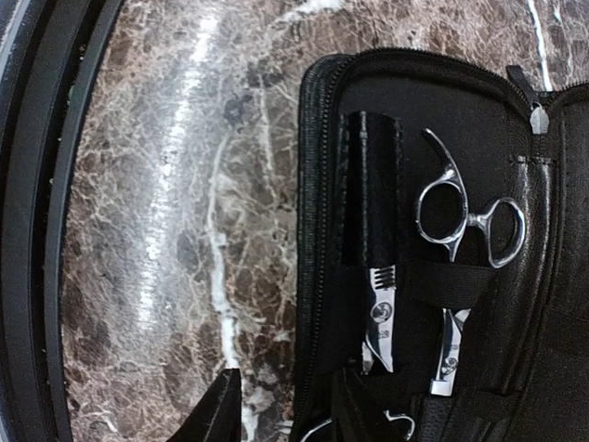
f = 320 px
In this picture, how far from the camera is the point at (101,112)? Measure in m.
I'd say 0.105 metres.

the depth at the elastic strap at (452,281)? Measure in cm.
About 10.6 centimetres.

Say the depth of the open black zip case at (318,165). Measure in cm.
Estimated at 10.2 centimetres.

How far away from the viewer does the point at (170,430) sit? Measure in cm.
Depth: 12.3 centimetres.

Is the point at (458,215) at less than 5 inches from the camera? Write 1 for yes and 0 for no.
1

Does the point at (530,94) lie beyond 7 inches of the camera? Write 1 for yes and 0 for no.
0

